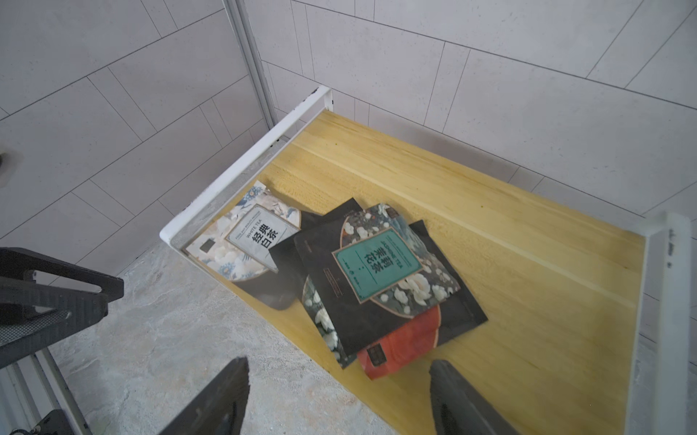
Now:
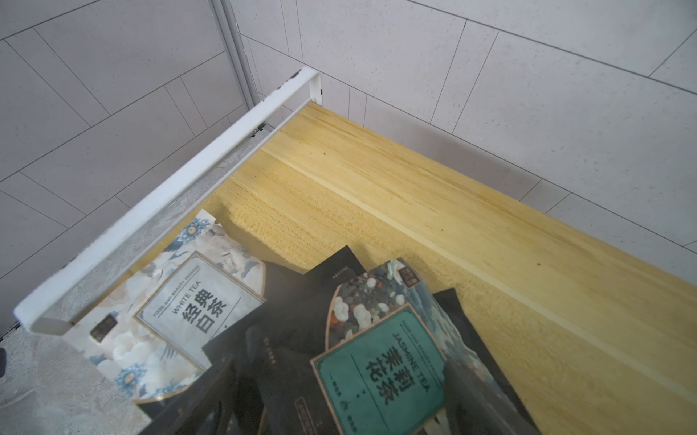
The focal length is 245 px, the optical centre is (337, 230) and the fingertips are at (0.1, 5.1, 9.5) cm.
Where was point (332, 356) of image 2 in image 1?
[344, 251]
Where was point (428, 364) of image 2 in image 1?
[402, 255]
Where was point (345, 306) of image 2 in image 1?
[352, 227]
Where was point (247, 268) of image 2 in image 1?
[289, 212]
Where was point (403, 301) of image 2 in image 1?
[388, 226]
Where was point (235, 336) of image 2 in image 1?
[286, 245]
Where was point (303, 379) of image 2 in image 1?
[328, 260]
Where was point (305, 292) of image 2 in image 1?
[327, 219]
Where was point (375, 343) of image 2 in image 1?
[370, 245]
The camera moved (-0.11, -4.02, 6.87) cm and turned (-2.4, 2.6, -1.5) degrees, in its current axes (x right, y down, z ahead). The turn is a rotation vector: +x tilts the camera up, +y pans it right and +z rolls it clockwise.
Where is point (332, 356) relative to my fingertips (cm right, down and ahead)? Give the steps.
Match in image 1: (344, 251)
Lens distortion: small
Corrected for the turn = (344, 251) rotated by (2.4, -2.6, 1.5) degrees = (332, 241)
Shift in y = 241 − 356 = -115 px
Pixels from centre = 241 − 230 = 11 px
Depth = (focal length × move down − pixels from centre × move ahead) / shift = (245 × (-4.02) − 11 × 6.87) / (-115) = (-984.9 − 75.57) / (-115) = -1060.47 / (-115) = 9.2 cm
Right of the camera ≈ -0.2 cm
Down from the camera ≈ 4.4 cm
From the fingertips = (right, down, depth) − fingertips = (-0.2, 4.4, 9.2) − (0.1, 5.1, 9.5) = (-0.3, -0.7, -0.3) cm
Between the fingers? yes
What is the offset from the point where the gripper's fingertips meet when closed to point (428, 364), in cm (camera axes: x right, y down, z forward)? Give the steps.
Match in image 1: (402, 255)
Lens distortion: small
Corrected for the turn = (402, 255) rotated by (2.4, -2.6, 1.5) degrees = (389, 246)
Shift in y = 246 − 364 = -118 px
Pixels from centre = 246 − 230 = 16 px
Depth = (focal length × move down − pixels from centre × move ahead) / shift = (245 × (-4.02) − 16 × 6.87) / (-118) = (-984.9 − 109.92) / (-118) = -1094.82 / (-118) = 9.3 cm
Right of the camera ≈ 3.5 cm
Down from the camera ≈ 4.8 cm
From the fingertips = (right, down, depth) − fingertips = (3.5, 4.8, 9.3) − (0.1, 5.1, 9.5) = (3.4, -0.3, -0.2) cm
Between the fingers? maybe
